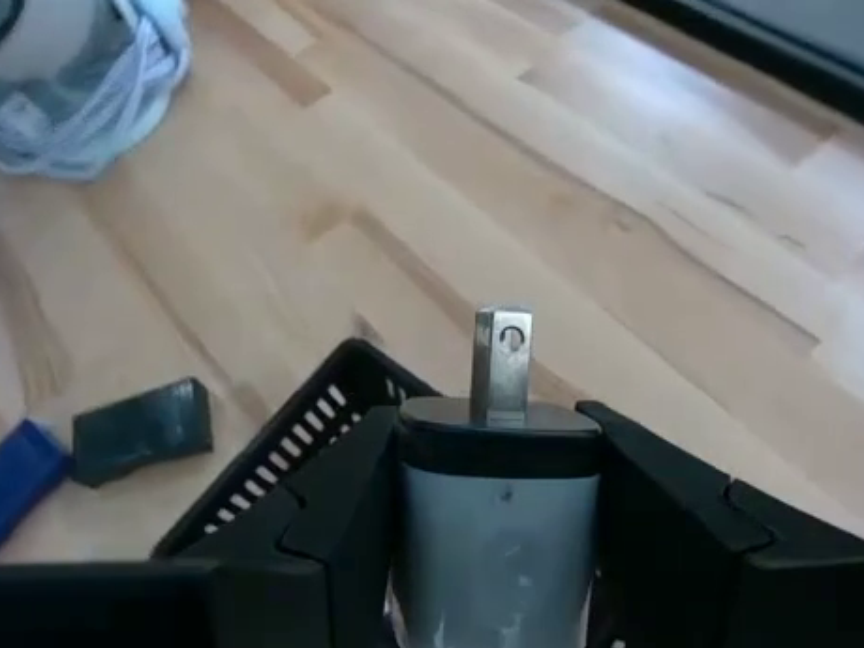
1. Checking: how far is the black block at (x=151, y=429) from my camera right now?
That's 28.3 cm.
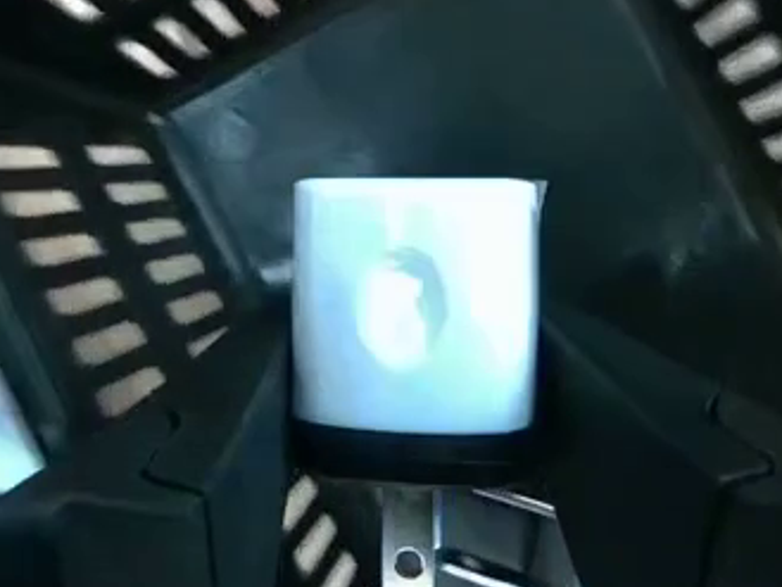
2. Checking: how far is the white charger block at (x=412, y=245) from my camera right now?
That's 8.6 cm.
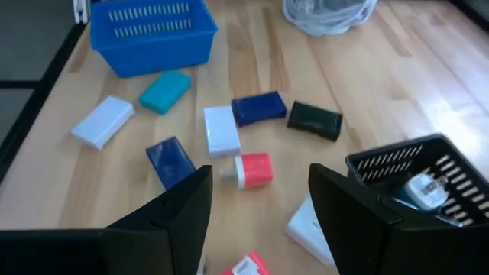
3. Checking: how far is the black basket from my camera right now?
That's 24.9 cm.
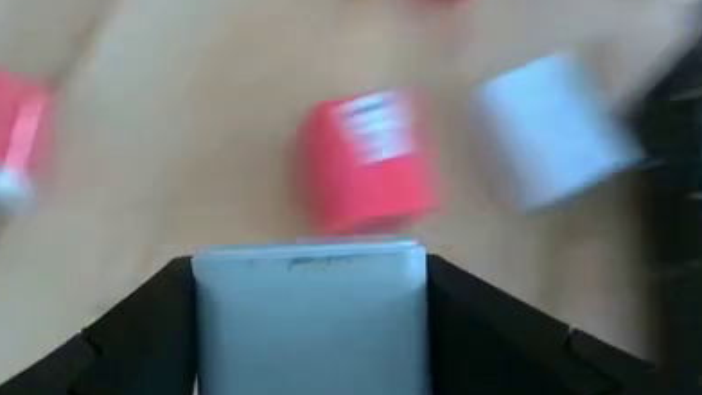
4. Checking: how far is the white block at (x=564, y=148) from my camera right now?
That's 19.7 cm.
